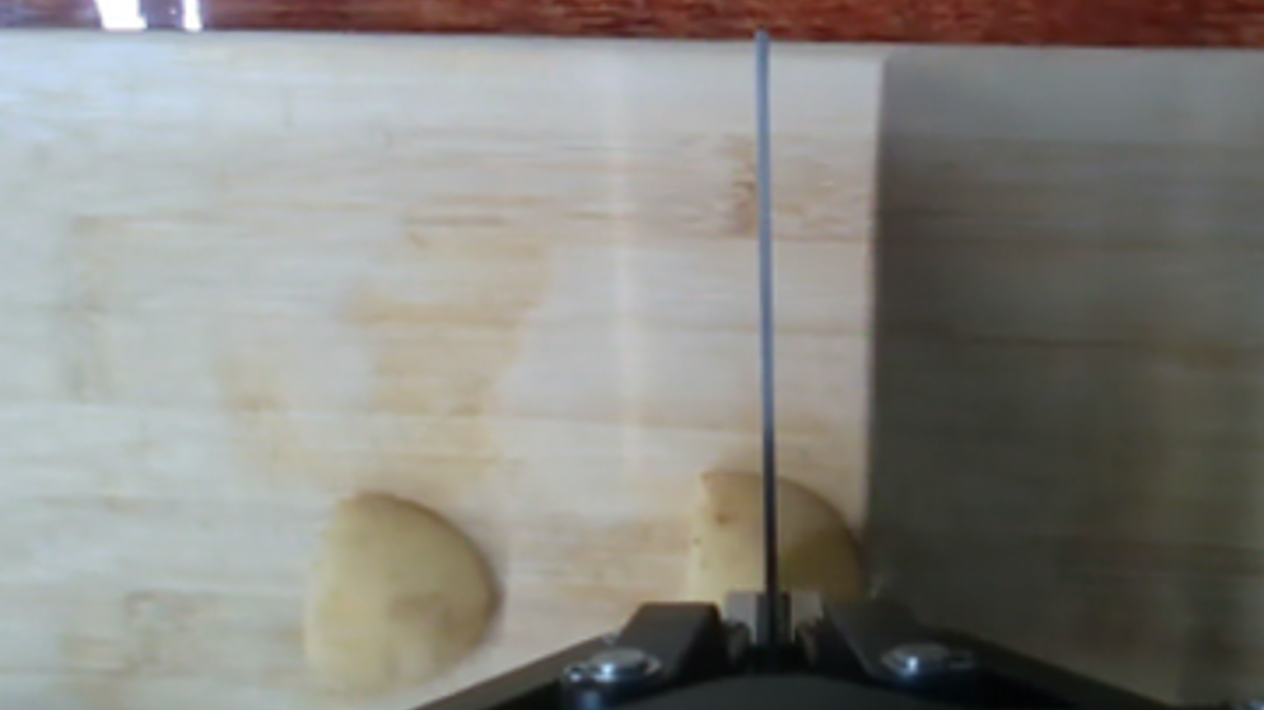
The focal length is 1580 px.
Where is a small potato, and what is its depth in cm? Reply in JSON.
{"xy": [397, 589], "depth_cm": 32.2}
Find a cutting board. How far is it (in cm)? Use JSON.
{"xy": [243, 278], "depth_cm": 33.0}
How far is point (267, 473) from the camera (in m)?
0.334
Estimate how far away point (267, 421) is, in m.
0.333
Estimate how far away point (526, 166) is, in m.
0.322
